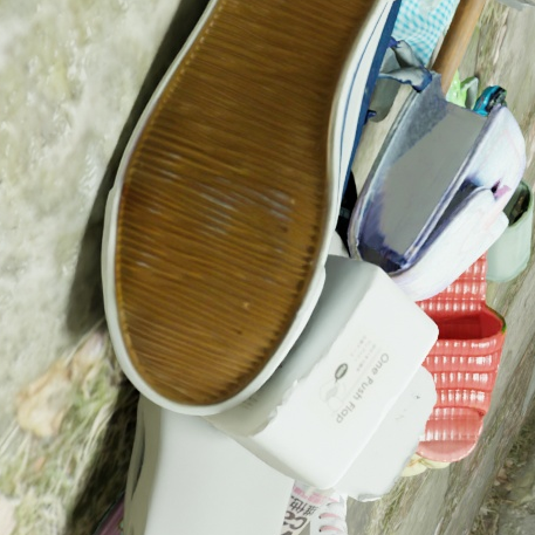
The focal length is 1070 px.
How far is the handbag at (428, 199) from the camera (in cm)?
67.6
